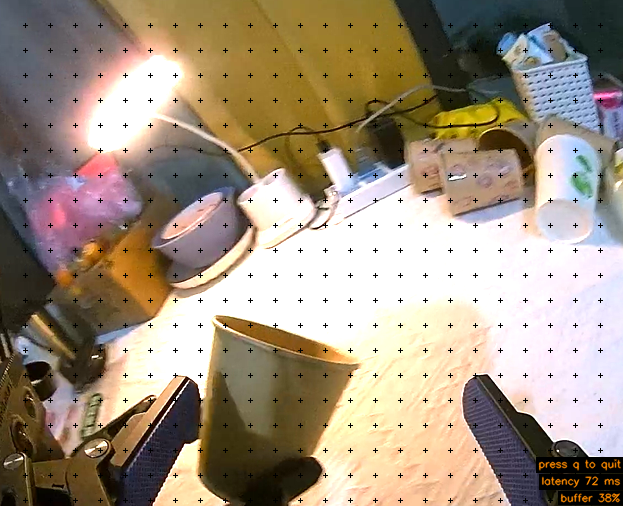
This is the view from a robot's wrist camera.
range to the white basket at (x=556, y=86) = 29cm.
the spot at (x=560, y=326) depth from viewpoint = 18cm.
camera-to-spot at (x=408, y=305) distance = 28cm.
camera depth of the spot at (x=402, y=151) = 45cm.
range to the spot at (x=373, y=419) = 21cm.
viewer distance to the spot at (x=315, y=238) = 46cm.
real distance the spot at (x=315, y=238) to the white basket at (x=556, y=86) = 38cm.
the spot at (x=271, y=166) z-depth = 53cm.
